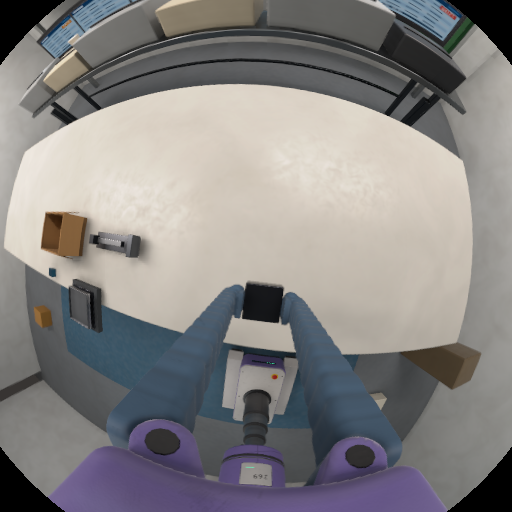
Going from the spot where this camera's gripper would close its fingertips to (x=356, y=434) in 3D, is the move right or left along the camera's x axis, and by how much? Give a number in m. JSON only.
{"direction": "right", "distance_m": 0.023}

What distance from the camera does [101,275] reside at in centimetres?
55.9

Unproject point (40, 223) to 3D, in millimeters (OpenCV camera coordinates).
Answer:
(-1244, -188, 589)

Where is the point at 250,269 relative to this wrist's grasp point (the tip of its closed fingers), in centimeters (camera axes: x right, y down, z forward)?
(-2.6, -3.7, 24.4)

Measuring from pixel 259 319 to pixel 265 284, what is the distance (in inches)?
2.23

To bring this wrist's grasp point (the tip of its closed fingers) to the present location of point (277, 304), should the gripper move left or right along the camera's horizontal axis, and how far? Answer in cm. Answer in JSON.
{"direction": "right", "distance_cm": 2.3}

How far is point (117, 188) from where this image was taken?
0.562 m

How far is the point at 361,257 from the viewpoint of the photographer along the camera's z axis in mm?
525

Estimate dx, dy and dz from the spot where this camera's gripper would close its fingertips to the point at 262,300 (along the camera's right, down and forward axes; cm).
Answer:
(0.0, -0.6, -0.1)

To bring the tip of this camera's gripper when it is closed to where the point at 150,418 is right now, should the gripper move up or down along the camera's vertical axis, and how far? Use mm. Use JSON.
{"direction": "up", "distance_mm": 24}

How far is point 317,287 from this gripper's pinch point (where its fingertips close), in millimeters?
289

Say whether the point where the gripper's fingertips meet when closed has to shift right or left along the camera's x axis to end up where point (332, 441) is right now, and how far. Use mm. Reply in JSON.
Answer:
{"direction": "right", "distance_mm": 17}

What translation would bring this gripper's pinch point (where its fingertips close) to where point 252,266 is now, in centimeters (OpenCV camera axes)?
(-2.0, -4.6, 24.4)

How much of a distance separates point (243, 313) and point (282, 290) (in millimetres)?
71

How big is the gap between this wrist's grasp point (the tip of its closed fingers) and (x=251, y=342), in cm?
30.3

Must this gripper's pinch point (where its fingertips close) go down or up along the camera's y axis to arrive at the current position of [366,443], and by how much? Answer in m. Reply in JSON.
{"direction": "up", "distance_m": 0.020}

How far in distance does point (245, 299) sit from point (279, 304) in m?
0.053

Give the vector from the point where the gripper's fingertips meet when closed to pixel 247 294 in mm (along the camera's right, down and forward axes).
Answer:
(-24, -16, 0)

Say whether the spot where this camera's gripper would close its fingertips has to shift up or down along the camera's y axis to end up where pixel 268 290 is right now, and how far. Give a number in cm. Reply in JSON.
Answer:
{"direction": "up", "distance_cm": 2.2}

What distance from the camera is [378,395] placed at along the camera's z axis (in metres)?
1.225
